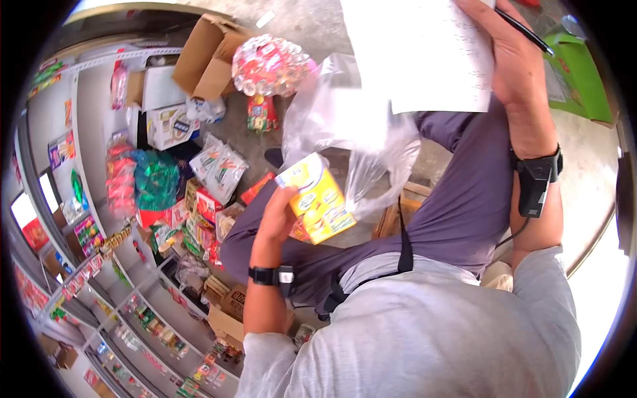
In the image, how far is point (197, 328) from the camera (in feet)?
5.96

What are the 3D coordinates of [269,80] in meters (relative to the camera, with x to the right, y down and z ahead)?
(-0.132, -0.318, 0.442)

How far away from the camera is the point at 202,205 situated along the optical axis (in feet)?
3.41

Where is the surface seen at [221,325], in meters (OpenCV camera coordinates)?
(-0.823, 0.997, 1.334)

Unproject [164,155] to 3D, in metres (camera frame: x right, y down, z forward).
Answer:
(-0.796, -0.252, 0.799)

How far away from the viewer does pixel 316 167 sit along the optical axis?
1.211 feet

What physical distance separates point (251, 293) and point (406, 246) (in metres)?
0.31

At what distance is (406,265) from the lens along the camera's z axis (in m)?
0.33

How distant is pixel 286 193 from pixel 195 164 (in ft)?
2.93

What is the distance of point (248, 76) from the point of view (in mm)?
449

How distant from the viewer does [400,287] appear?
0.28m

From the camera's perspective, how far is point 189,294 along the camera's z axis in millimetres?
1862

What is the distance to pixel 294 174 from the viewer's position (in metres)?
0.38

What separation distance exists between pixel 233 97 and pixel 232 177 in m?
0.39

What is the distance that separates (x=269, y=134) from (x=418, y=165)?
623mm

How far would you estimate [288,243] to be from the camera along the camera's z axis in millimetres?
532

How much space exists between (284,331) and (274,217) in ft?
0.81

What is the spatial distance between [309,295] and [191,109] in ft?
3.02
